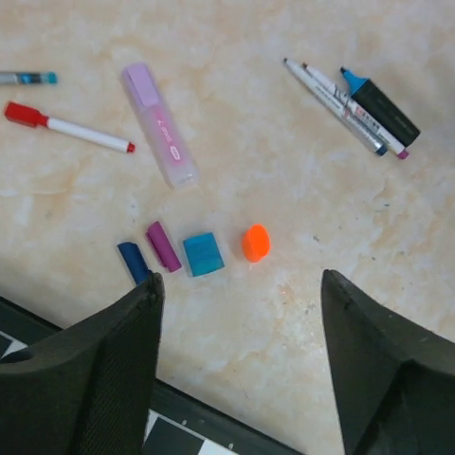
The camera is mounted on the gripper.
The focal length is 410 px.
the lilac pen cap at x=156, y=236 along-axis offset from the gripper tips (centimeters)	12.4
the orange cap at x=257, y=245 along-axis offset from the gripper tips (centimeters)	11.6
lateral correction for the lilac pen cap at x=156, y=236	left
